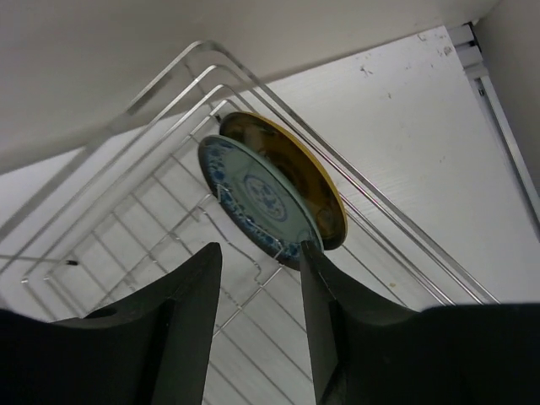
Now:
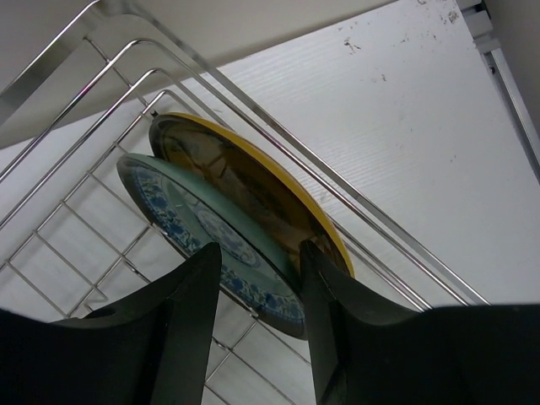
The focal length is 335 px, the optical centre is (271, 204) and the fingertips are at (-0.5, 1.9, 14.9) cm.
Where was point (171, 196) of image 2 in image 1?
[229, 169]
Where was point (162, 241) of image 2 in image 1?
[216, 208]
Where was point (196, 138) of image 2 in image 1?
[249, 128]
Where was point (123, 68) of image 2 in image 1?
[203, 83]
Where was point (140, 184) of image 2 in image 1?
[209, 160]
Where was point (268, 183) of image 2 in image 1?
[295, 159]
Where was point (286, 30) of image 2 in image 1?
[317, 59]
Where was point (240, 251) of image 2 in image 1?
[273, 208]
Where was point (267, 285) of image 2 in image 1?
[291, 236]
